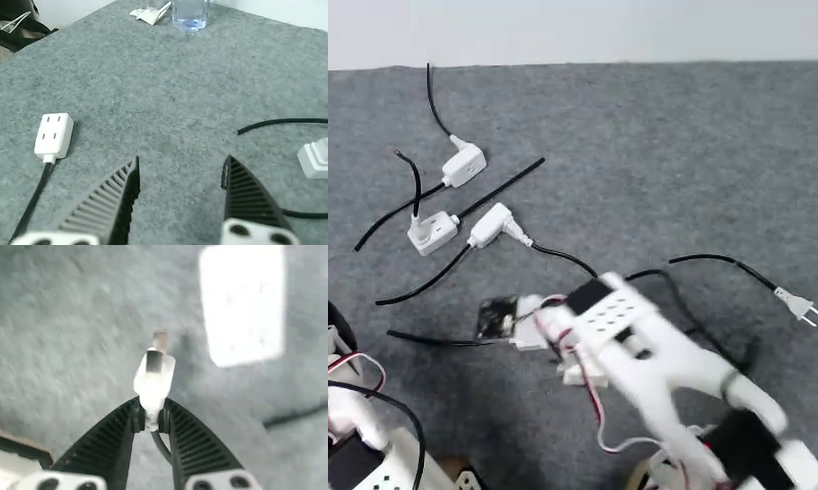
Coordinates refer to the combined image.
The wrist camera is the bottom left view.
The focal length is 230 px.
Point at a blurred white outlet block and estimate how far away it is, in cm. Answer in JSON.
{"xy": [242, 304], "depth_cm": 10.9}
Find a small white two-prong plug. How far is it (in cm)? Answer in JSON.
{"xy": [153, 376], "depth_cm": 10.8}
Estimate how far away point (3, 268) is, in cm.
10.5
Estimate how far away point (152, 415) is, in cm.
11.5
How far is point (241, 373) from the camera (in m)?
0.128
